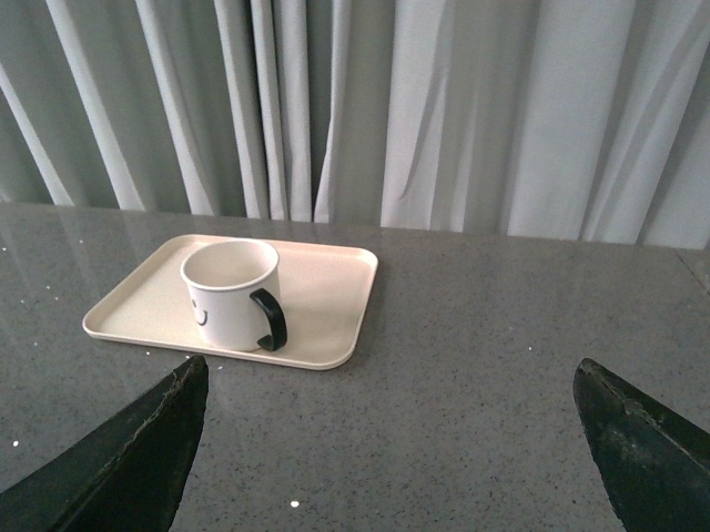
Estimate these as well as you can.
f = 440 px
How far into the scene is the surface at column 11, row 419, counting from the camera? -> 15.1 inches
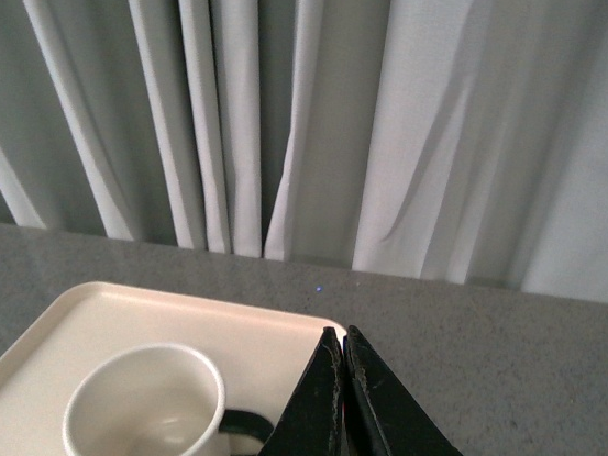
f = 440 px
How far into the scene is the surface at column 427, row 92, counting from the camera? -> 13.6 inches
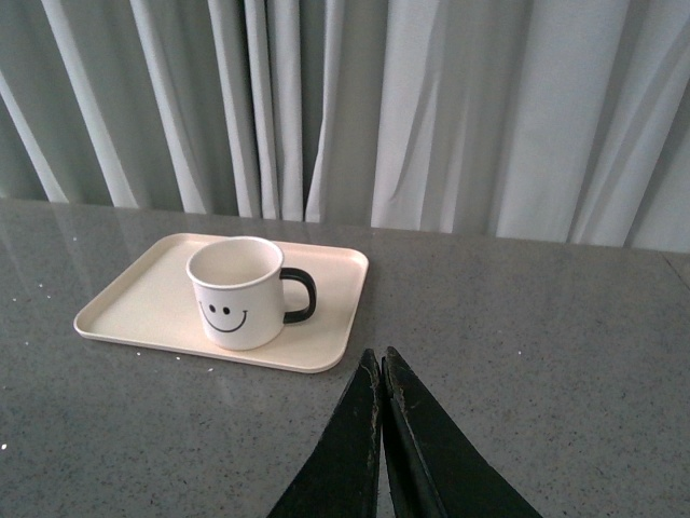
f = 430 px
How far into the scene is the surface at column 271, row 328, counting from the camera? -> 17.3 inches
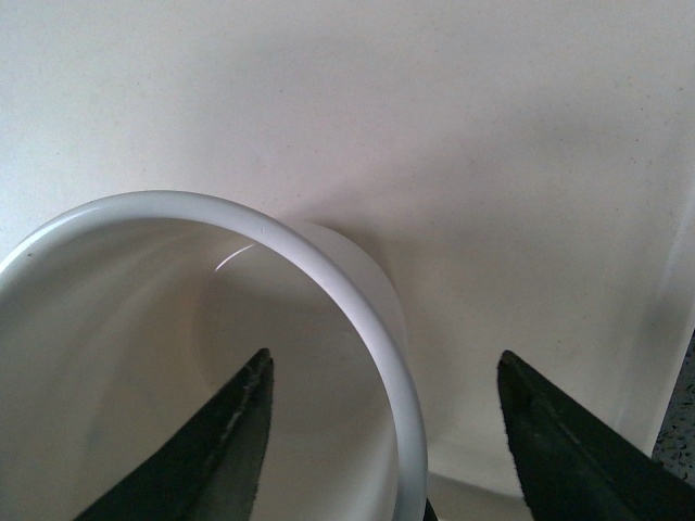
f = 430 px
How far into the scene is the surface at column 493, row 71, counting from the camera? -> 5.8 inches
